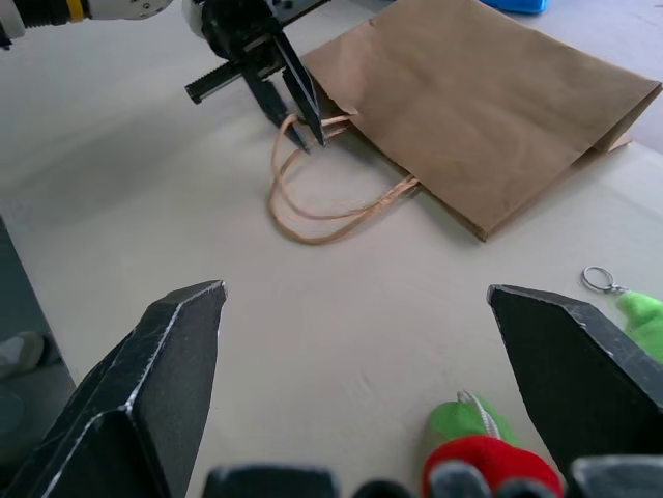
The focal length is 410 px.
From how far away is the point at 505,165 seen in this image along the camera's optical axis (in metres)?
0.262

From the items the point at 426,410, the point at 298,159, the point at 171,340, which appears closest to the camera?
the point at 171,340

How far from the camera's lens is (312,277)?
0.243 meters

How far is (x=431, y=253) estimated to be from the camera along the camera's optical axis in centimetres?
24.3

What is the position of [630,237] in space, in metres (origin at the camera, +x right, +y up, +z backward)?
(0.175, 0.006, -0.233)

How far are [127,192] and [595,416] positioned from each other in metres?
0.310

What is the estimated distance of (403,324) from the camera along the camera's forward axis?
0.719ft

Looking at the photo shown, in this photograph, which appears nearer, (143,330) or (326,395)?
(143,330)

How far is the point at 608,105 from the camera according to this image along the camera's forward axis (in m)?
0.254

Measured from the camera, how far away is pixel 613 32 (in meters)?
0.353

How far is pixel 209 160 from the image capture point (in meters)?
0.310

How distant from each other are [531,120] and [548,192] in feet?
0.166

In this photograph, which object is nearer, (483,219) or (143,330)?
(143,330)

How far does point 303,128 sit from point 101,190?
0.524ft

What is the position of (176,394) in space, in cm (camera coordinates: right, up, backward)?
(-2.6, -2.5, -6.9)

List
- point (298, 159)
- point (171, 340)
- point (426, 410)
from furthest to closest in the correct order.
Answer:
1. point (298, 159)
2. point (426, 410)
3. point (171, 340)

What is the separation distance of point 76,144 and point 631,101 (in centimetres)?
40.8

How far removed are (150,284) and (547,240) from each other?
0.241 meters

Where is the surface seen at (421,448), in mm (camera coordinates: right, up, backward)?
(42, -90, -181)

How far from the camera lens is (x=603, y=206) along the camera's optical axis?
24.8 centimetres

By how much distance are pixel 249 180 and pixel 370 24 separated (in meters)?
0.174

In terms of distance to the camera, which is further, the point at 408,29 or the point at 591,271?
the point at 408,29

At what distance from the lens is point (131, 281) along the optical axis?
255 mm
